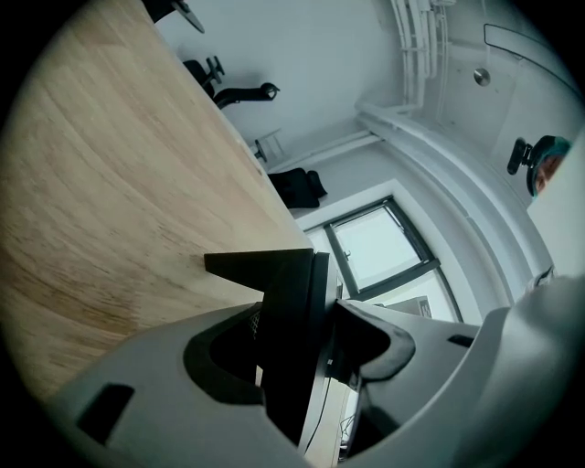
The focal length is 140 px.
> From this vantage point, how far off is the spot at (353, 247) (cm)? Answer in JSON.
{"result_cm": 149.9}
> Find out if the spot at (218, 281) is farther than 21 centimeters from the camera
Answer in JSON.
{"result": false}
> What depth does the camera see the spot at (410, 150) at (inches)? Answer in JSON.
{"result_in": 40.6}
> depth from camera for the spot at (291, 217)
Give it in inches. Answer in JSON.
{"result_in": 22.2}
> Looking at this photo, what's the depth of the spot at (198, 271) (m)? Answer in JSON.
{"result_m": 0.097}
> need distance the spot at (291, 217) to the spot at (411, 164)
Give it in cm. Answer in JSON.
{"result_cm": 160.6}
